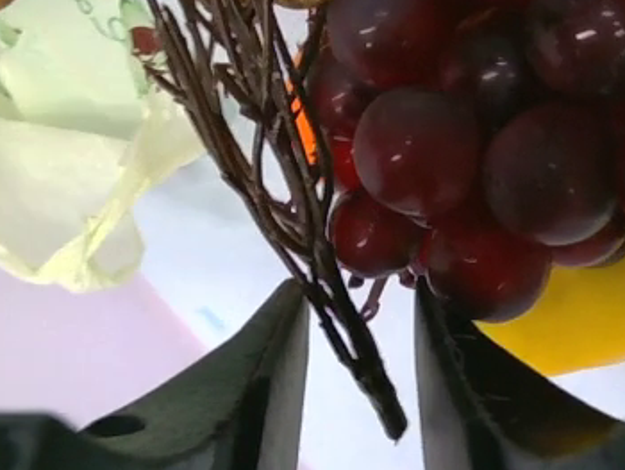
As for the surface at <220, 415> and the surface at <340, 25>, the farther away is the surface at <340, 25>.
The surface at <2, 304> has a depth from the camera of 660 mm.
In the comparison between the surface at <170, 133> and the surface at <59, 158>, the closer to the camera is the surface at <170, 133>.
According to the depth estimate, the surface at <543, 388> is 86 mm from the camera.
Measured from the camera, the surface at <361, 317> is 140 mm away.
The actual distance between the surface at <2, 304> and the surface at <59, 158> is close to 265 mm.
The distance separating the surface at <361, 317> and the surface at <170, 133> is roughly 236 mm.
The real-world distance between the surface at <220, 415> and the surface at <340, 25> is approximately 71 mm.
